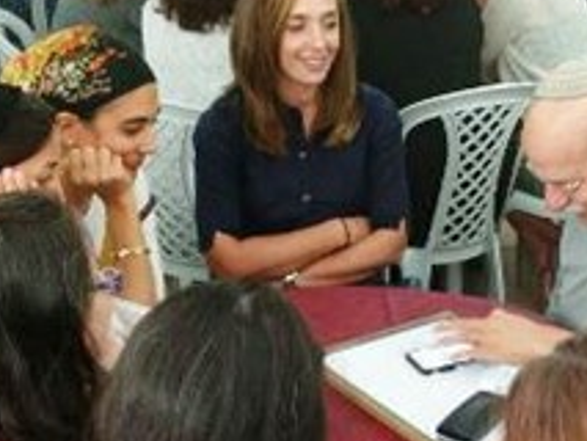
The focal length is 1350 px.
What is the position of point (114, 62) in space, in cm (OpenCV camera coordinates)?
(-33, -29, 258)

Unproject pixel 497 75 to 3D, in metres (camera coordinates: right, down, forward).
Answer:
(0.59, -0.42, 3.90)

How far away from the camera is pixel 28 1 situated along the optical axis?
191 inches

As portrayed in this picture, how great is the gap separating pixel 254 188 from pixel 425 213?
65 centimetres

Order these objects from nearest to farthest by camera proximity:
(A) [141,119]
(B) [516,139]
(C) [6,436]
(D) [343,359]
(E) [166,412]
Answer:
(E) [166,412]
(C) [6,436]
(D) [343,359]
(A) [141,119]
(B) [516,139]

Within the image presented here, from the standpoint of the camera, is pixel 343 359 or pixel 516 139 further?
pixel 516 139

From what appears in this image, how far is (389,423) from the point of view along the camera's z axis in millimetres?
1915

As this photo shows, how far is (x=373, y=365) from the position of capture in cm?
207

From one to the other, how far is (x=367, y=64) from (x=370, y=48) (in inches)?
1.6

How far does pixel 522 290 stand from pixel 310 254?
1.40 meters

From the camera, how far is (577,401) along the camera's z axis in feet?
3.99

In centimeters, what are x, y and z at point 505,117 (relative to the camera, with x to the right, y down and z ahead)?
(52, -25, 329)

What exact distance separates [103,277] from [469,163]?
3.64 ft

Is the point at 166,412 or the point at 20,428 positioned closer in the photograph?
the point at 166,412

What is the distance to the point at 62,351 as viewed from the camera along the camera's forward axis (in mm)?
1540

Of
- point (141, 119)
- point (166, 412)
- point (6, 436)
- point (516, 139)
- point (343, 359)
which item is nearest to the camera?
point (166, 412)

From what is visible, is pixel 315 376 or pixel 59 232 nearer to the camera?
pixel 315 376

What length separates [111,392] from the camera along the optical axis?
4.12 ft

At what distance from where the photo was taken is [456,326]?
2.14m

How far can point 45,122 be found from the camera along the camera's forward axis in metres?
2.16

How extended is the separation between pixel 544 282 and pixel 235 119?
1286 mm

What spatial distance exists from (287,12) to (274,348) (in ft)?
5.23

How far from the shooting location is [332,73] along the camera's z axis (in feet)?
9.25
